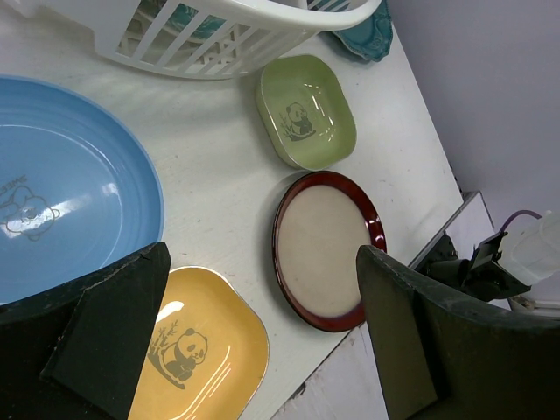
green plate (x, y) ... (306, 108)
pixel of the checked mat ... Not in view.
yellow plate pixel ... (192, 350)
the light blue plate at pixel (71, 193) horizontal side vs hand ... Left.
